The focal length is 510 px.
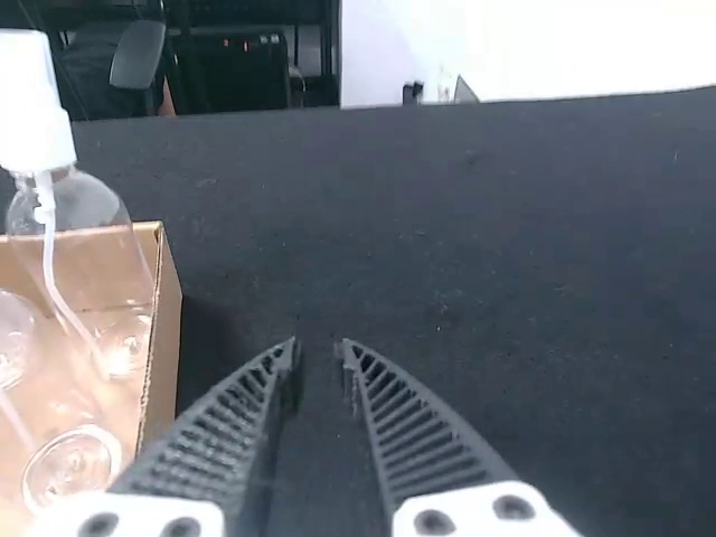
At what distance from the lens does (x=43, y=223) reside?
190mm

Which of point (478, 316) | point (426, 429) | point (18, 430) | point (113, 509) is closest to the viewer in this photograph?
point (113, 509)

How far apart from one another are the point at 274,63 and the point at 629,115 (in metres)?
1.367

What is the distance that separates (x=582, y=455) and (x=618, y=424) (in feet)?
0.084

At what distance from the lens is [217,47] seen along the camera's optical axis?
1543 mm

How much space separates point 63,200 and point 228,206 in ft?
0.503

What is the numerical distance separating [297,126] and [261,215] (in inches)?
4.69

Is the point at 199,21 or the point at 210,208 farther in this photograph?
the point at 199,21

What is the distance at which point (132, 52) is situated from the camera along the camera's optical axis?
3.024 feet

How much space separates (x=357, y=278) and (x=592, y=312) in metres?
0.128

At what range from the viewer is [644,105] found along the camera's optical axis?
43.9 centimetres

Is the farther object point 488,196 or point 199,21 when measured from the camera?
point 199,21

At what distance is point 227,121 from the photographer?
0.426 m

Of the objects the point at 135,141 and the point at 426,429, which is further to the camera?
the point at 135,141

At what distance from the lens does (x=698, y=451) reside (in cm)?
21.6

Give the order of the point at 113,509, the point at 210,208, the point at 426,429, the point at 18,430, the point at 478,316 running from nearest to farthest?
1. the point at 113,509
2. the point at 426,429
3. the point at 18,430
4. the point at 478,316
5. the point at 210,208

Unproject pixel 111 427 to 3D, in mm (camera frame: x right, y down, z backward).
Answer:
(-102, 70, -217)

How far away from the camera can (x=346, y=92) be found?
73.37 inches

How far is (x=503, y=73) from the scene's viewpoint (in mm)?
1199

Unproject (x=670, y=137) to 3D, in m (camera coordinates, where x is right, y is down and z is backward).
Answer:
(0.253, -0.100, -0.404)

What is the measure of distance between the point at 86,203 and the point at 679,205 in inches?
14.08

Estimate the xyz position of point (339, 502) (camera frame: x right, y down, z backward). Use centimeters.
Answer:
(-0.5, 9.6, -20.4)

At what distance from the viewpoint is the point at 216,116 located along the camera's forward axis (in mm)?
431
